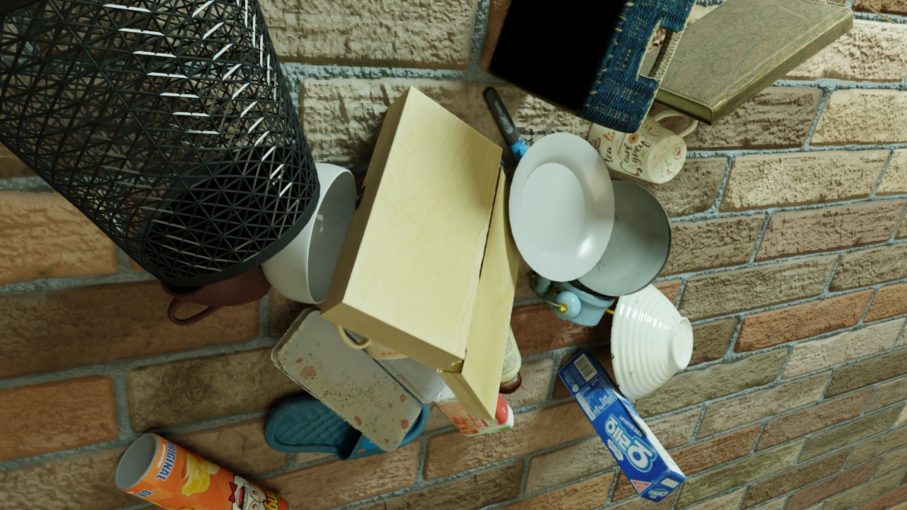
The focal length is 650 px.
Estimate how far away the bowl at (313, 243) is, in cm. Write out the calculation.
Edge pixels: (334, 164), (289, 299)
True span ≈ 13.7 cm
Span in pixels = √((334 − 289)² + (299 − 164)²) = 142 px
Distance = focal length × true span ÷ span in pixels = 650 × 13.7 ÷ 142 = 62.7 cm
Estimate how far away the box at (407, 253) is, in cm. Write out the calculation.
Edge pixels: (411, 87), (493, 418)
True span ≈ 34.3 cm
Span in pixels = √((493 − 411)² + (418 − 87)²) = 341 px
Distance = focal length × true span ÷ span in pixels = 650 × 34.3 ÷ 341 = 65.4 cm
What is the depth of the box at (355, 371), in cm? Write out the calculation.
Edge pixels: (291, 325), (417, 417)
True span ≈ 18.2 cm
Span in pixels = √((417 − 291)² + (417 − 325)²) = 156 px
Distance = focal length × true span ÷ span in pixels = 650 × 18.2 ÷ 156 = 75.8 cm
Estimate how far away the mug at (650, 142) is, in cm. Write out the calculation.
Edge pixels: (590, 128), (695, 128)
True span ≈ 12.8 cm
Span in pixels = 695 − 590 = 105 px
Distance = focal length × true span ÷ span in pixels = 650 × 12.8 ÷ 105 = 79.2 cm
